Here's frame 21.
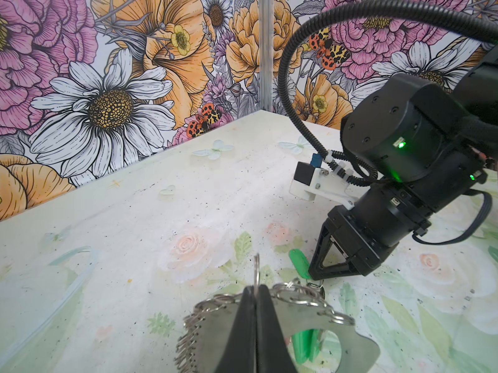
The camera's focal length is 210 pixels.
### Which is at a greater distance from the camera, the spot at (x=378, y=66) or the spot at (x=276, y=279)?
the spot at (x=378, y=66)

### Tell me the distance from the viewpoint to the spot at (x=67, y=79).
44.4cm

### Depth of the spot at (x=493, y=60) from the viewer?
14.2cm

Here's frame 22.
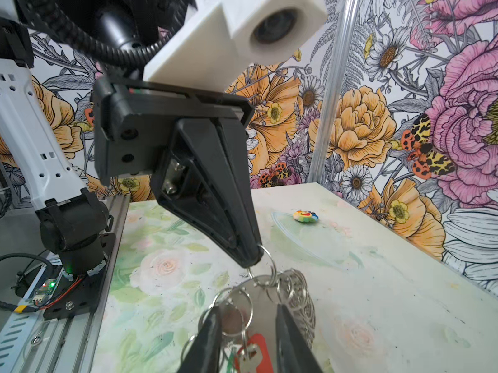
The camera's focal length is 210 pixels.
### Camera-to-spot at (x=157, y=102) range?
10.7cm

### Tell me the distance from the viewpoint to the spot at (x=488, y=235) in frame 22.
44.5cm

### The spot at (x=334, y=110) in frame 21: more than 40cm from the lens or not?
yes

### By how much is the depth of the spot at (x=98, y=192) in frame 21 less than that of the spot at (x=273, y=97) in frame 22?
26.7cm

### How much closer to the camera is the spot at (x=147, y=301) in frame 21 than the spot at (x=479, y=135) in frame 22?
17.1cm

